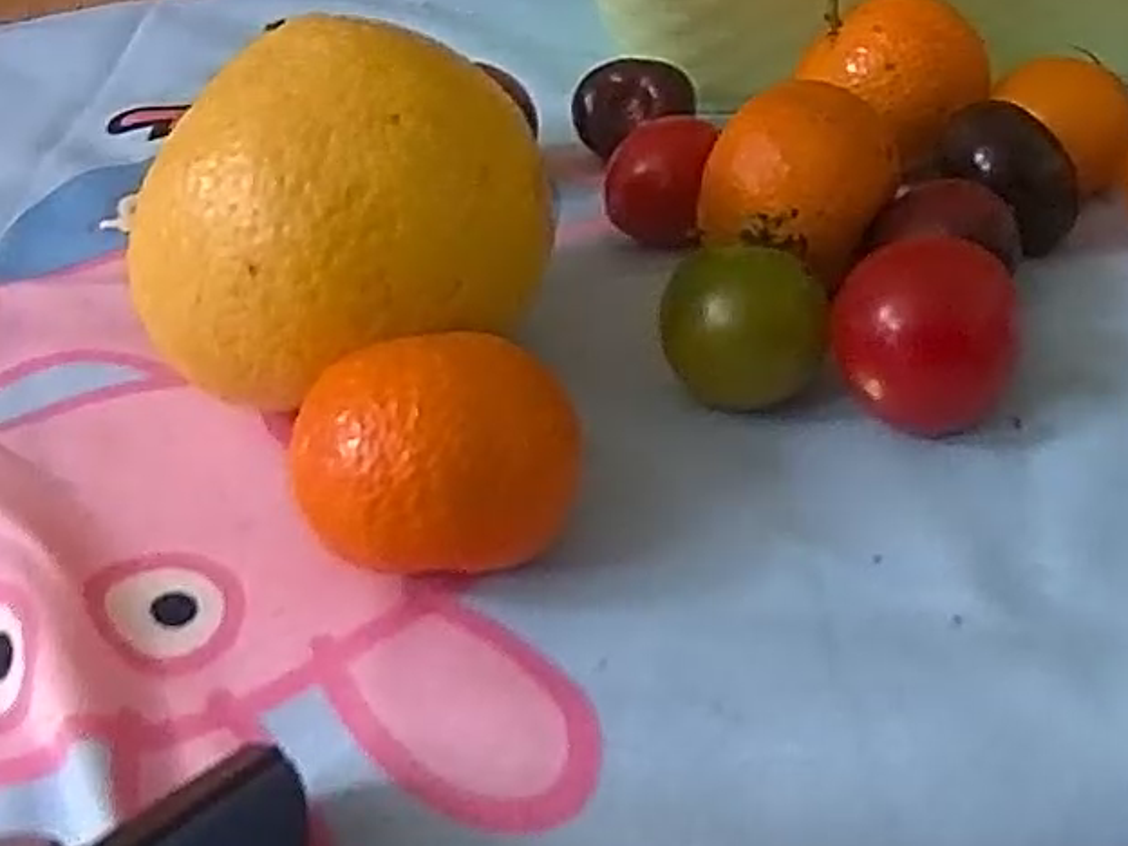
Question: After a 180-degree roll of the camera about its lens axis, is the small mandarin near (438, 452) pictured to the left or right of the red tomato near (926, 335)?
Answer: right

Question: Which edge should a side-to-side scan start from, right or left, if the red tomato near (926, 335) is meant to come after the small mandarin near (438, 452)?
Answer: left

